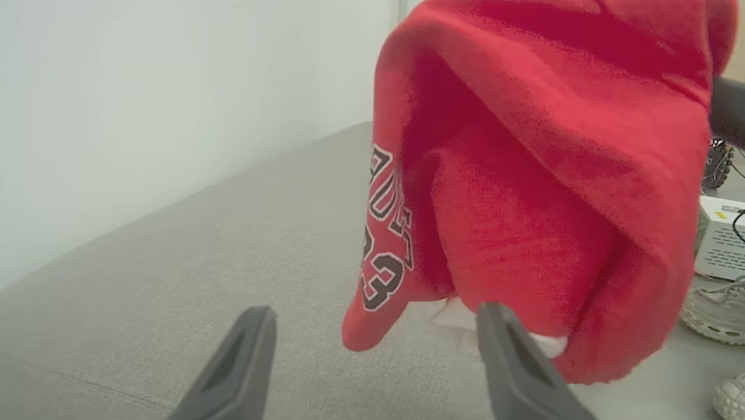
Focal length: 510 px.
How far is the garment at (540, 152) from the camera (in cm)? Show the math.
Real size ≈ 10.3 cm
Opposite edges: (373, 128), (700, 176)
Apparent size = √((700 - 373)² + (176 - 128)²) = 331 px
Distance from the camera = focal length × real size / apparent size = 510 × 10.3 / 331 = 15.9 cm
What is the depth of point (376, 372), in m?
0.364
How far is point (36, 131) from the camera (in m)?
0.605
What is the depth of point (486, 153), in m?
0.174
